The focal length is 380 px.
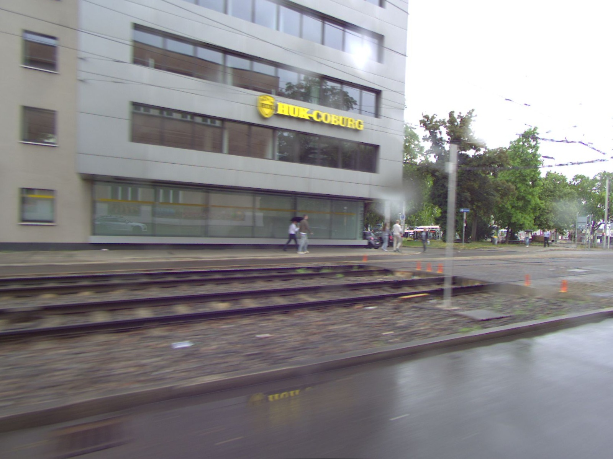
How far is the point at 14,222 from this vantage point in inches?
649

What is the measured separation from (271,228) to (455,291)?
14.2 m

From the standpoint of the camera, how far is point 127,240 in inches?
724

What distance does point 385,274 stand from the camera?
463 inches

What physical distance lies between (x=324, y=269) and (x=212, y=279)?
3449mm

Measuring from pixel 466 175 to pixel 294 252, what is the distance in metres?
25.1

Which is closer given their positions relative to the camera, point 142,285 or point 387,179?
point 142,285

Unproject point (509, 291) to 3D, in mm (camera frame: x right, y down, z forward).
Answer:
(5294, 1560, 9540)

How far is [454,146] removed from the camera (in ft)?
23.0

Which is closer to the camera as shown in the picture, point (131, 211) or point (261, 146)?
point (131, 211)

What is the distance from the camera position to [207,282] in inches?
370

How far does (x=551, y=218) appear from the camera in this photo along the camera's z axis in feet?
169

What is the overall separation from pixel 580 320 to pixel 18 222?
64.9 feet

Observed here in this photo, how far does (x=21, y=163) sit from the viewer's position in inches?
648

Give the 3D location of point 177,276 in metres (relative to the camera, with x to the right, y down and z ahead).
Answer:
(-3.13, 1.10, 9.40)

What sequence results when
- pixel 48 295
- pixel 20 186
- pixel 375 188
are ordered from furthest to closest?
pixel 375 188
pixel 20 186
pixel 48 295

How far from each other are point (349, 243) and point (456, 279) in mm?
13157

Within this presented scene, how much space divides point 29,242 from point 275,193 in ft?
38.0

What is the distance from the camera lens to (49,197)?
17.4 metres

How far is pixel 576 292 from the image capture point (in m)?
8.48

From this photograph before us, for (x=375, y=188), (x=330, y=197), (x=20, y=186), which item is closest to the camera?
(x=20, y=186)

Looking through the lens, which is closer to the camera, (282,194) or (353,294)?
(353,294)

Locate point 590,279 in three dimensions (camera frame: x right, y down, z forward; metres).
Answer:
(8.37, 1.41, 10.64)
